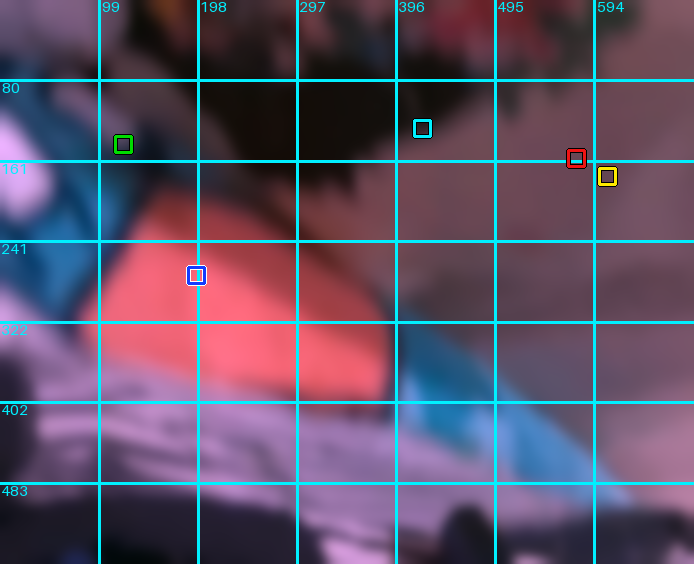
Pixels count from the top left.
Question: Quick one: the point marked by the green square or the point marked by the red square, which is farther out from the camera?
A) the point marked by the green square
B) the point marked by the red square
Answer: A)

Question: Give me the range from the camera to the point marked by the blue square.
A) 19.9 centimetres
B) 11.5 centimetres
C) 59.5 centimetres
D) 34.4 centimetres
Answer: A)

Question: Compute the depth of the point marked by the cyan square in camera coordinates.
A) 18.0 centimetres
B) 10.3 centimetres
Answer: A)

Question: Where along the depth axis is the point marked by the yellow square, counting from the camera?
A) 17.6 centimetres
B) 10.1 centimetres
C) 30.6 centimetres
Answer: A)

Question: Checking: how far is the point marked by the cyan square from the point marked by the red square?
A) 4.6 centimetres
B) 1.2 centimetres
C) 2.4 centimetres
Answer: A)

